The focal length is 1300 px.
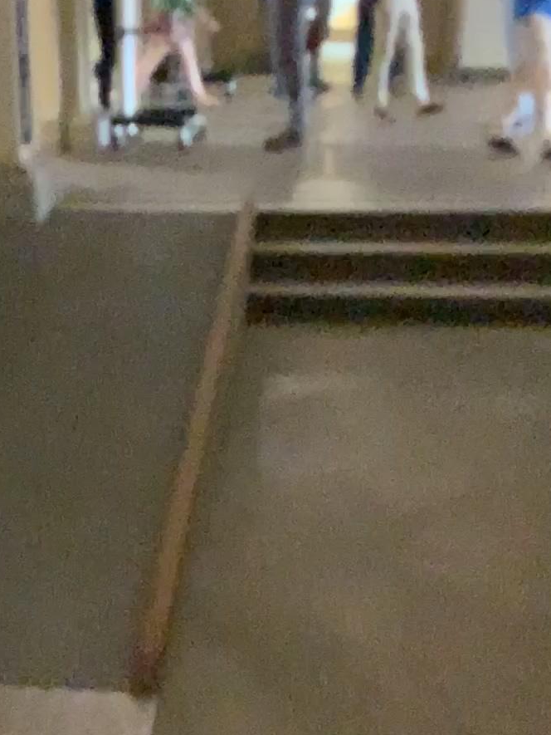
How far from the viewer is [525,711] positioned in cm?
281

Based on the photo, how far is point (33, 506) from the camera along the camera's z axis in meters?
3.56

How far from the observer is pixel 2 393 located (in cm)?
430

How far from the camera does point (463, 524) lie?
3784 mm

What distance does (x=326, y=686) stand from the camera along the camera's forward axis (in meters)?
2.88

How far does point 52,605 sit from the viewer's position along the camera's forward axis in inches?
121

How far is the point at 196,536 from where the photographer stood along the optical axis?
11.8 ft

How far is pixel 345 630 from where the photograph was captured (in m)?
3.13
